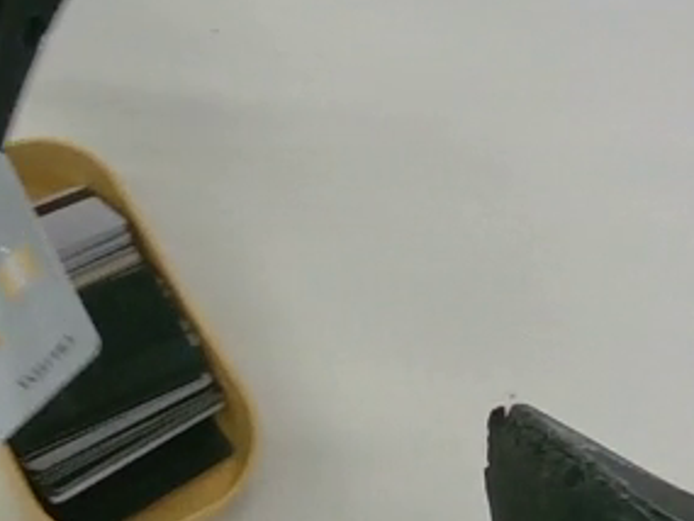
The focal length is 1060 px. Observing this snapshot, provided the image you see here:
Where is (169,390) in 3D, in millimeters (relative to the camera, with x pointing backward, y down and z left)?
(-433, 55, 75)

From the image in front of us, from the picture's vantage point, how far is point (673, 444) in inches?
21.13

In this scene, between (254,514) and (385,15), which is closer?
(254,514)

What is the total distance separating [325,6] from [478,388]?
24.0cm

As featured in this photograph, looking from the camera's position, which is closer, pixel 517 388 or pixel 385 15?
pixel 517 388

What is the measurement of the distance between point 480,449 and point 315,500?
0.09 meters

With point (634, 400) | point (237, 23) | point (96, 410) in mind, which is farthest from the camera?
point (237, 23)

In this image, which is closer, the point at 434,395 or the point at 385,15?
the point at 434,395

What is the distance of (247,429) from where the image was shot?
43.9 centimetres

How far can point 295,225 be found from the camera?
53.5 centimetres

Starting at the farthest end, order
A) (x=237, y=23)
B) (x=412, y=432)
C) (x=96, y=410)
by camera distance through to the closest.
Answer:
(x=237, y=23) → (x=412, y=432) → (x=96, y=410)

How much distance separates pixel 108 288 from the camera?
1.453 ft

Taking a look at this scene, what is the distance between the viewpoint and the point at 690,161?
24.92 inches

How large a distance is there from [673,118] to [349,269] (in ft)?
0.77

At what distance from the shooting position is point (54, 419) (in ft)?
1.34

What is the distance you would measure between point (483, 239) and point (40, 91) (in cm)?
24.2

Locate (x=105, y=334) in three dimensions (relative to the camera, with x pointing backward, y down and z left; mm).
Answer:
(-432, 31, 102)

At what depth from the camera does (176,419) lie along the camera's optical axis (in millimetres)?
434

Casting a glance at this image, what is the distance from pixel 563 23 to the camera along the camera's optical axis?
661 millimetres

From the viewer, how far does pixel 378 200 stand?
55.8cm

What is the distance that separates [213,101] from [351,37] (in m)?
0.10

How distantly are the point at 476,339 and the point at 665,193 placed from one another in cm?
15.9

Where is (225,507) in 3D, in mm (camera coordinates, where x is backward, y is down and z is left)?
(-453, 108, 54)
